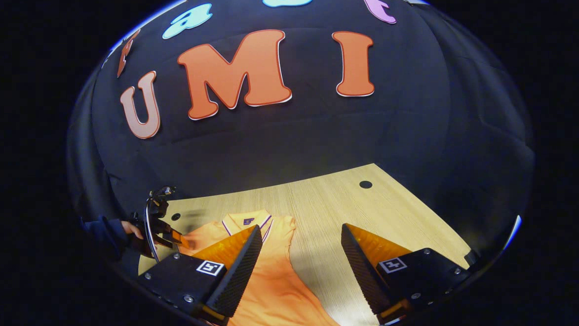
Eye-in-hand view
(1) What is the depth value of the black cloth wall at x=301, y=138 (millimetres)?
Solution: around 560 mm
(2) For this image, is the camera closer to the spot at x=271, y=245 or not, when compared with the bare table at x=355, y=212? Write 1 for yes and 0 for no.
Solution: 1
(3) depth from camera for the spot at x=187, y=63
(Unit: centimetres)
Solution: around 36.1 cm
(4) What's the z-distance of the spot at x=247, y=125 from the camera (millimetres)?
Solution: around 517 mm
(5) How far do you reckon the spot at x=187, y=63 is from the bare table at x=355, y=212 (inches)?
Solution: around 31.5 in
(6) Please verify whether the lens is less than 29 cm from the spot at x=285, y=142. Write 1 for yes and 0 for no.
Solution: 0
